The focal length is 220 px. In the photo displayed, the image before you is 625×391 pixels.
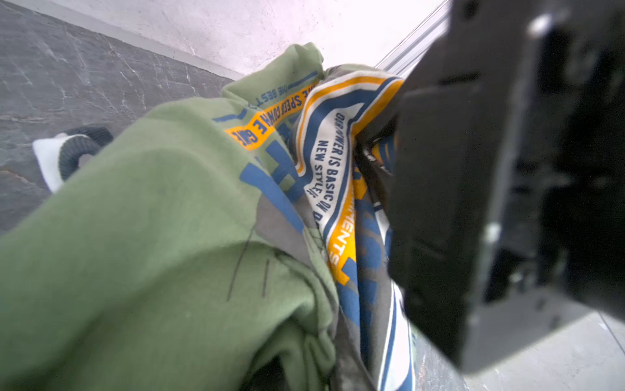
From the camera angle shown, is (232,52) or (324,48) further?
(324,48)

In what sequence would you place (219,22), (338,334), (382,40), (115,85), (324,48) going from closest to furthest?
(338,334), (115,85), (219,22), (324,48), (382,40)

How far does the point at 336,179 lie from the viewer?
111 millimetres

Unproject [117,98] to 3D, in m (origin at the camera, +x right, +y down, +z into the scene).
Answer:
(-0.147, -0.064, 0.165)

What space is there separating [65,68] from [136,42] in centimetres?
7.6

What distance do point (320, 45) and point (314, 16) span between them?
0.048 m

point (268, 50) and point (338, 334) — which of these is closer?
point (338, 334)

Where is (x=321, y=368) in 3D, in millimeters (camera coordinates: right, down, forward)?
(3, 48, 62)

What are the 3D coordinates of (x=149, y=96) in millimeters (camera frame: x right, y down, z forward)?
(-137, -73, 183)

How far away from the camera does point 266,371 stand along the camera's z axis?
2.42 inches

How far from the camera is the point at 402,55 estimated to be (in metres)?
0.386

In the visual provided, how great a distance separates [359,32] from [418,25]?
0.353 ft

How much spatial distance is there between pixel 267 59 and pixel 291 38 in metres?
0.044

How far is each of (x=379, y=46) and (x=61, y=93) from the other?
0.419 m

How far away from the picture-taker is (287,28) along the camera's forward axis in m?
0.292

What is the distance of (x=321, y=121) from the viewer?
120mm

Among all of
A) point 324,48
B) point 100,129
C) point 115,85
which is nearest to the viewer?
point 100,129

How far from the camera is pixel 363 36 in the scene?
35.7 cm

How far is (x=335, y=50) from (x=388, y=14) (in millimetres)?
90

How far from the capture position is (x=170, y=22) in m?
0.224

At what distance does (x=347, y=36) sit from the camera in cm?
34.5

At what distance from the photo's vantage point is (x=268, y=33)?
0.286 meters
